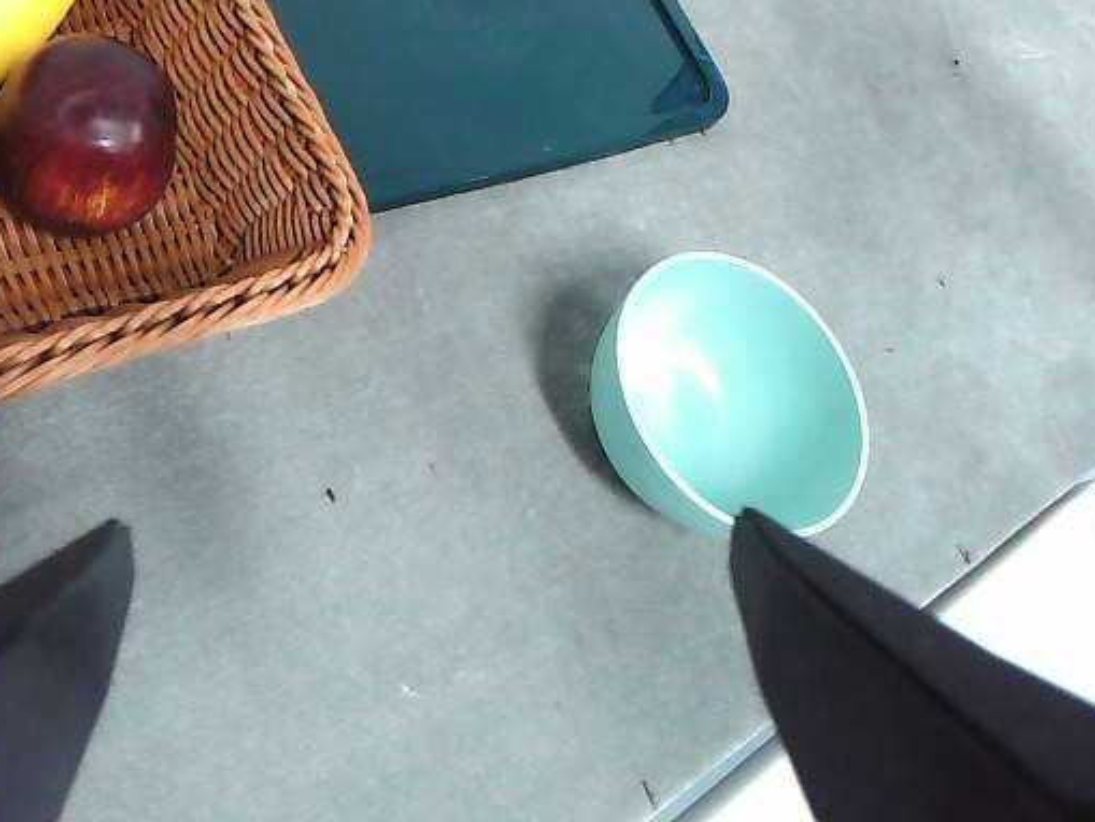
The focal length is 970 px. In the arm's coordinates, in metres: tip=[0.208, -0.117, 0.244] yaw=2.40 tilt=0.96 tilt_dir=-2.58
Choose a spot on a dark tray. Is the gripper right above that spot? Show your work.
Dark tray: at (489, 37)
Where the gripper would land: (186, 761)
Error right in the picture ≈ 0.102 m
Error up in the picture ≈ 0.332 m
Picture right, in the arm's axes = (cos(yaw), sin(yaw)) = (cos(2.40), sin(2.40)) = (-0.737, 0.675)
Picture up, in the arm's axes = (-sin(yaw), cos(yaw)) = (-0.675, -0.737)
Move = error right * picture right + error up * picture up = 0.102 * (-0.737, 0.675) + 0.332 * (-0.675, -0.737) = (-0.299, -0.176) m
New position = tip + move = (0.208, -0.117) + (-0.299, -0.176) = (-0.091, -0.293) m
Distance to move = sqrt((-0.299)^2 + (-0.176)^2) = 0.347 m
Lined up (within 0.02 m)? 0.347 >= 0.02, so no
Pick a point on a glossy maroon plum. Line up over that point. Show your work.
Glossy maroon plum: at (78, 149)
Where the gripper would land: (186, 761)
Error right in the picture ≈ -0.066 m
Error up in the picture ≈ 0.162 m
Picture right, in the arm's axes = (cos(yaw), sin(yaw)) = (cos(2.40), sin(2.40)) = (-0.737, 0.675)
Picture up, in the arm's axes = (-sin(yaw), cos(yaw)) = (-0.675, -0.737)
Move = error right * picture right + error up * picture up = -0.066 * (-0.737, 0.675) + 0.162 * (-0.675, -0.737) = (-0.061, -0.164) m
New position = tip + move = (0.208, -0.117) + (-0.061, -0.164) = (0.147, -0.281) m
Distance to move = sqrt((-0.061)^2 + (-0.164)^2) = 0.175 m
Lined up already (within 0.02 m)? 0.175 >= 0.02, so no
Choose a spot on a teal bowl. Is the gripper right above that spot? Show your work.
Teal bowl: at (728, 401)
Where the gripper would land: (186, 761)
Error right in the picture ≈ 0.226 m
Error up in the picture ≈ 0.161 m
Picture right, in the arm's axes = (cos(yaw), sin(yaw)) = (cos(2.40), sin(2.40)) = (-0.737, 0.675)
Picture up, in the arm's axes = (-sin(yaw), cos(yaw)) = (-0.675, -0.737)
Move = error right * picture right + error up * picture up = 0.226 * (-0.737, 0.675) + 0.161 * (-0.675, -0.737) = (-0.275, 0.034) m
New position = tip + move = (0.208, -0.117) + (-0.275, 0.034) = (-0.067, -0.083) m
Distance to move = sqrt((-0.275)^2 + 0.034^2) = 0.277 m
Lined up (within 0.02 m)? 0.277 >= 0.02, so no
